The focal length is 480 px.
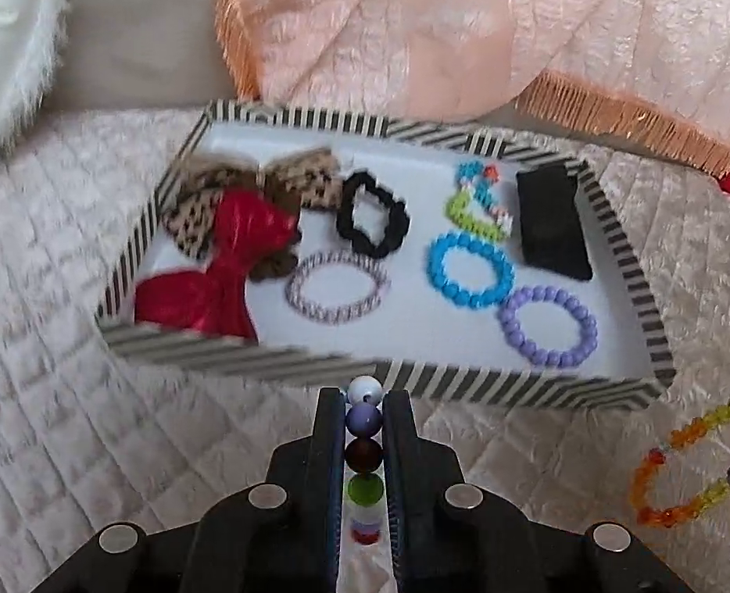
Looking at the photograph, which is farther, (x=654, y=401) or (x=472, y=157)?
(x=472, y=157)

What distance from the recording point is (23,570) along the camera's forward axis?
0.158 meters

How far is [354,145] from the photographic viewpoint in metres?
0.387

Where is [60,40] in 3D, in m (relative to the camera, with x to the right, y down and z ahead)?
(-0.259, -0.218, 0.308)

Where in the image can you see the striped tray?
(241,360)

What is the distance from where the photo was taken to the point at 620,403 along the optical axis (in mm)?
258

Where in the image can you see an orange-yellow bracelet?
(681,474)

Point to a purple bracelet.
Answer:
(548, 326)

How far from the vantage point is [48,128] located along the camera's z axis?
1.297 feet

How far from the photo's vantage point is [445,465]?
0.092 m

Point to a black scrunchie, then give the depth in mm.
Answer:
[370, 212], 344 mm

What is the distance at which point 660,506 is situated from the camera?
22.1 centimetres

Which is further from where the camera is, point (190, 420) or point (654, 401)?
point (654, 401)

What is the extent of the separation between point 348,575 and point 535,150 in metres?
0.350

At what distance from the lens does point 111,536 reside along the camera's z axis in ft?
0.217

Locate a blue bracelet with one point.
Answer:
(468,269)

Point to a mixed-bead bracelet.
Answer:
(366, 459)

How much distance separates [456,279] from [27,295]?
28.8 centimetres

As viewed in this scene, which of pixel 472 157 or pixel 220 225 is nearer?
pixel 220 225

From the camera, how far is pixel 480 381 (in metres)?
0.237

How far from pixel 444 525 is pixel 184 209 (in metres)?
0.273

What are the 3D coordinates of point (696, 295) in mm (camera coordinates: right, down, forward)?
(288, 0, 348)

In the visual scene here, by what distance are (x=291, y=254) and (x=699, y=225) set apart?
42.3 centimetres
